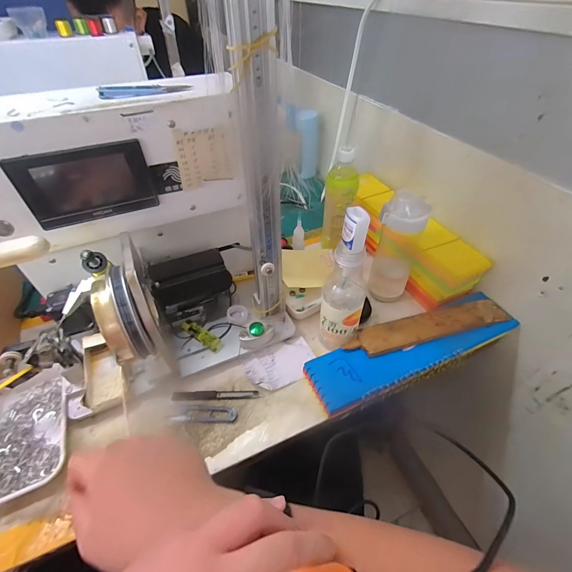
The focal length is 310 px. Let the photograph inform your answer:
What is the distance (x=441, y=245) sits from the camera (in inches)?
20.50

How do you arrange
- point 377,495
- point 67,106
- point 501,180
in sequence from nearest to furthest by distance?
point 67,106 → point 501,180 → point 377,495

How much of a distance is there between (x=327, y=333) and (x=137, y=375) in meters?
0.287

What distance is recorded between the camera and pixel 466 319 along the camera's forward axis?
471mm

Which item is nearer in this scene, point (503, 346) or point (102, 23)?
point (503, 346)

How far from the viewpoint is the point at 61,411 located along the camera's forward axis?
0.425 metres

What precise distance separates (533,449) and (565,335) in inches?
8.81

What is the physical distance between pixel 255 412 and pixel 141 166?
1.139 ft

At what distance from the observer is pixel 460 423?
665 millimetres

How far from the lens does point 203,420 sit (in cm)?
42.7

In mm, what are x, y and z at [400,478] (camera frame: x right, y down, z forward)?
(342, 577, 930)

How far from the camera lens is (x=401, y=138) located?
594mm

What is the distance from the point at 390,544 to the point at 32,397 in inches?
19.65

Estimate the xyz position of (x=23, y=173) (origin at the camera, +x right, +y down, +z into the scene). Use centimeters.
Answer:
(-27.4, -11.8, 32.4)

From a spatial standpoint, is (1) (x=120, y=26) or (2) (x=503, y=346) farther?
(1) (x=120, y=26)

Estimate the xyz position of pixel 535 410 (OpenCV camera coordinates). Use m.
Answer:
(0.399, 0.198, 0.496)

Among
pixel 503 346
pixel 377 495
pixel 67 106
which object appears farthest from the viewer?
pixel 377 495

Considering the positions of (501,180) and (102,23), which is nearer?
(501,180)

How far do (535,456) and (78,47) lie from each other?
124.3 centimetres

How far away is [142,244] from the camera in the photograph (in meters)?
0.459

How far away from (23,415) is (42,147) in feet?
1.187

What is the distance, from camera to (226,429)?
1.373ft

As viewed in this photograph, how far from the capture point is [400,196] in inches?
17.90
